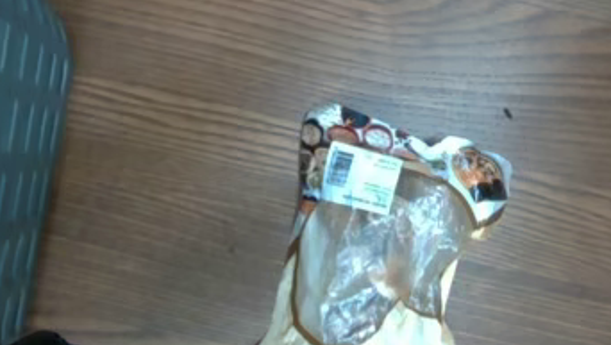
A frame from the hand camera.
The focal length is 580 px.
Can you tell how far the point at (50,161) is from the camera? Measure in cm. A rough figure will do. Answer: About 39 cm
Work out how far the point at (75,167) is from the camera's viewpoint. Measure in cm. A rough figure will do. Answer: About 41 cm
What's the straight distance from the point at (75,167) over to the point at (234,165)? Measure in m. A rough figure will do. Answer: About 0.11 m
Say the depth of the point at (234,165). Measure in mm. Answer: About 405 mm
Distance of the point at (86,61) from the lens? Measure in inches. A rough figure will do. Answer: About 16 in
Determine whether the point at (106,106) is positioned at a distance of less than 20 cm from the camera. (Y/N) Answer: N
